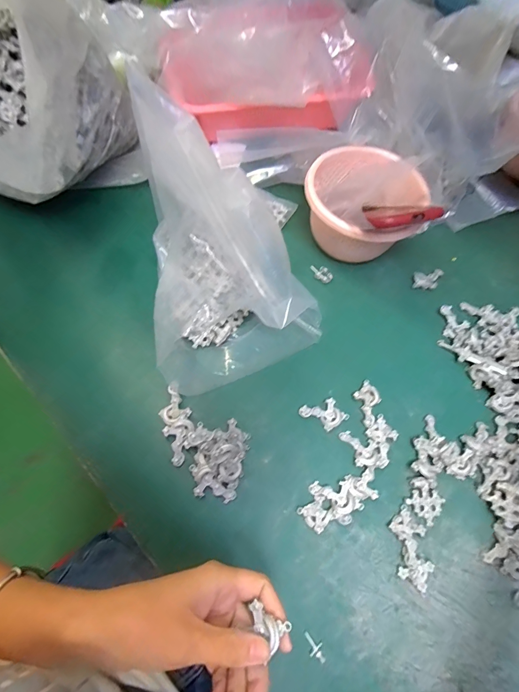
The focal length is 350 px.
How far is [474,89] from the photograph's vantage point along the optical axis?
538 millimetres

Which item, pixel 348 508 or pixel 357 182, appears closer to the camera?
pixel 348 508

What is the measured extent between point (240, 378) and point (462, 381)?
0.267 metres

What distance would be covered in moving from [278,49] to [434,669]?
702 mm

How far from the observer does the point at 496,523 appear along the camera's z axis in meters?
0.356

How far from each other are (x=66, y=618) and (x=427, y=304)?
0.477 metres

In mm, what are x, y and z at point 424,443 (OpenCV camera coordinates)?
(174, 103, 376)

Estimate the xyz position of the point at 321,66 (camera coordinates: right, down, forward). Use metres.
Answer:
(0.087, -0.392, 0.492)

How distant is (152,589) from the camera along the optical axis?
0.770 ft

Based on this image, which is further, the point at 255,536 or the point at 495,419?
the point at 495,419

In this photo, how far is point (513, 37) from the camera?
0.514m

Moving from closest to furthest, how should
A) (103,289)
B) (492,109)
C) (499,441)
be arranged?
(499,441), (103,289), (492,109)

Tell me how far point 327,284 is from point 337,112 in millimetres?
272

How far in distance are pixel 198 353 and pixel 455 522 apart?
1.050ft

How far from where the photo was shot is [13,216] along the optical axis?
49.1cm

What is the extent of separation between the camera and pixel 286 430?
0.384m

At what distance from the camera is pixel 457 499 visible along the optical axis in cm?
36.5

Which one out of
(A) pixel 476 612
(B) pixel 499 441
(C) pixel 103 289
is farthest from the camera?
(C) pixel 103 289

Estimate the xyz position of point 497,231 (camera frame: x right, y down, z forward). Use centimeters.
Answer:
(36.1, -17.3, 53.5)

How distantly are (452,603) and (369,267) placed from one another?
378 mm

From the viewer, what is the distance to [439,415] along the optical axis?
40.4 centimetres

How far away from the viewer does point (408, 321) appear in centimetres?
45.5
